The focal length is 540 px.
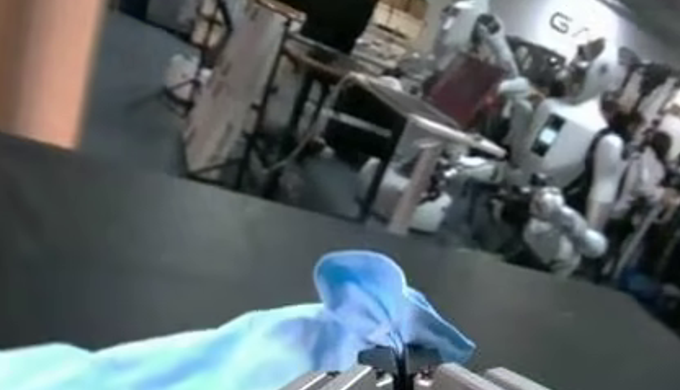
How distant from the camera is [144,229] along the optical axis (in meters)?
0.471

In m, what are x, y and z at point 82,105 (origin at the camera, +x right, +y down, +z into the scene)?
(-0.640, -0.222, 1.397)

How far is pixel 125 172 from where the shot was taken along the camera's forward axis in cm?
55.4

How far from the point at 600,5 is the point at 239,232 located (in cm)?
666.2

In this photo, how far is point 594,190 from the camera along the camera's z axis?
6.152 ft

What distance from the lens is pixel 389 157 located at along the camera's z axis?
2.529 metres

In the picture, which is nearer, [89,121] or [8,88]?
[8,88]

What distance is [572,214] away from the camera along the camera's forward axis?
1709 millimetres

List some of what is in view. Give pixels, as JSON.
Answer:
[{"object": "T-shirt", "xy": [373, 305]}]

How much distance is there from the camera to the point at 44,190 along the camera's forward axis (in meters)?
0.470

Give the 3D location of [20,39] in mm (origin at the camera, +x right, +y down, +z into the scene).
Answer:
(-952, -461, 1695)

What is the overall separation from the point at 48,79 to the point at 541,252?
1783 mm

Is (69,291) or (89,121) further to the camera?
(89,121)

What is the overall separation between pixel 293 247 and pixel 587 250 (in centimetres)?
158.5

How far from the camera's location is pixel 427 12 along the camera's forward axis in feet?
20.830

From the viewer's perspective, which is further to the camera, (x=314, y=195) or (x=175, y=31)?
(x=175, y=31)

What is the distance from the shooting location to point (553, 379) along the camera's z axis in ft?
1.623

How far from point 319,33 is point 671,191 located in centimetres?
251.6
